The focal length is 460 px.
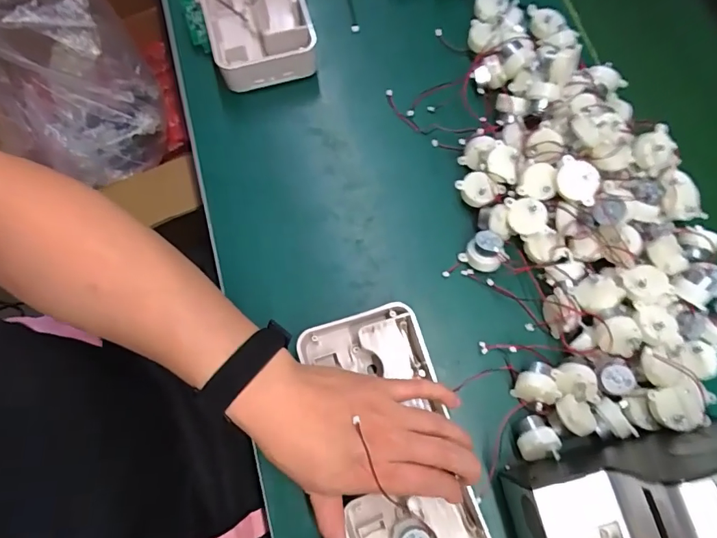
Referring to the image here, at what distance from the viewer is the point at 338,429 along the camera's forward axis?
30.8 cm

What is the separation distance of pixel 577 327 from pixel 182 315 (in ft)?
1.04

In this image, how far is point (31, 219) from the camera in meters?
0.28

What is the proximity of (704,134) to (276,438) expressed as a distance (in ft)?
3.08

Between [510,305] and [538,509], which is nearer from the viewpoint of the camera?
[538,509]

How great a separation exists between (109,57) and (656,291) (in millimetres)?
931

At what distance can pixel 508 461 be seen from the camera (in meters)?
0.38

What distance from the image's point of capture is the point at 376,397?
0.33 meters

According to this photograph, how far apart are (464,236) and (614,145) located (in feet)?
0.51

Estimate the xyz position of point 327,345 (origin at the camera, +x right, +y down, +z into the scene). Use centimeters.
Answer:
(-2.7, 6.7, 40.4)

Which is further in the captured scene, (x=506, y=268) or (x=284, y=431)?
(x=506, y=268)

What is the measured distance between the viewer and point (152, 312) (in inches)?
11.63

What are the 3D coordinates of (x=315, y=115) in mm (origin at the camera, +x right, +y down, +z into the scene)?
(-45, -160, 478)

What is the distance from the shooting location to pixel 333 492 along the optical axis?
0.31 meters

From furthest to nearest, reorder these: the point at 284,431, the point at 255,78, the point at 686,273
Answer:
the point at 255,78
the point at 686,273
the point at 284,431

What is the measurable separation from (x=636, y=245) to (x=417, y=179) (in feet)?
0.66

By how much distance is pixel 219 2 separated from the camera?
47.0 centimetres

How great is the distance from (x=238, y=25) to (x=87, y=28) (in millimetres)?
428

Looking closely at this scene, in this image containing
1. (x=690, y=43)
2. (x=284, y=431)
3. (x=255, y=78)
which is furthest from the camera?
(x=690, y=43)

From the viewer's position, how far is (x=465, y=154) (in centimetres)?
43.5

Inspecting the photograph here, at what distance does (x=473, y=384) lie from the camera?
39.7cm

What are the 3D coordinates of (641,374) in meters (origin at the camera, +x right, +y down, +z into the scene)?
(0.235, 0.087, 0.376)

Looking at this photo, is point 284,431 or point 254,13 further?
point 254,13
